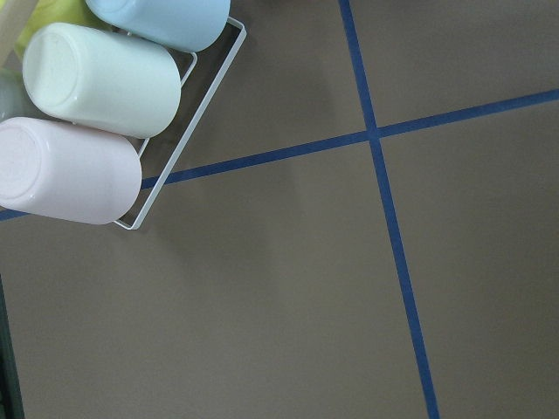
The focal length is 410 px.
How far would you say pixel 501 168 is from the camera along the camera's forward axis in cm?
37.5

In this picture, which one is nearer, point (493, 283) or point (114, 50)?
point (114, 50)

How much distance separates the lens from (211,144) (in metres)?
0.401

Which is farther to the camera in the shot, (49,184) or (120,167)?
(120,167)

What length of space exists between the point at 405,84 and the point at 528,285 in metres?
0.218

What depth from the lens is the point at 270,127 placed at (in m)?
0.397

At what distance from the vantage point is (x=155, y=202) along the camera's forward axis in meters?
0.405

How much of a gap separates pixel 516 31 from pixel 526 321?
269 millimetres

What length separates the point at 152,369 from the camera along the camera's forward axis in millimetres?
399

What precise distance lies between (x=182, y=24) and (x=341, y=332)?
293 mm

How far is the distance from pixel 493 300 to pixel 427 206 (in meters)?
0.105

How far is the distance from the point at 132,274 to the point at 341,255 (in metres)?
0.207

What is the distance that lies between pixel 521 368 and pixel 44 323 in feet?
1.512

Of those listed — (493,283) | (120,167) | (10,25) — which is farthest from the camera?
(493,283)

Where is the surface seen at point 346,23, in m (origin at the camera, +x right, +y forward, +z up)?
(0.064, 0.394, 0.183)

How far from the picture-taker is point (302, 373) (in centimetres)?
38.5

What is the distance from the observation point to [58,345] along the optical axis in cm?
40.8

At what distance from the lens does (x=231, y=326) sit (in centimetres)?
39.3

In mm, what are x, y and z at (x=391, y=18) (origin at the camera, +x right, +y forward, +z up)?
(107, 390, 186)

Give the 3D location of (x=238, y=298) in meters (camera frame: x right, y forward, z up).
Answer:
(-0.040, 0.393, -0.084)

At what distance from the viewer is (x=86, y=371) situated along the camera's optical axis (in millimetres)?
405

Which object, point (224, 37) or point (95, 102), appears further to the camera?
point (224, 37)

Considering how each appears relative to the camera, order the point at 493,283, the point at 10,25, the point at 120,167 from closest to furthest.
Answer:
the point at 10,25 → the point at 120,167 → the point at 493,283
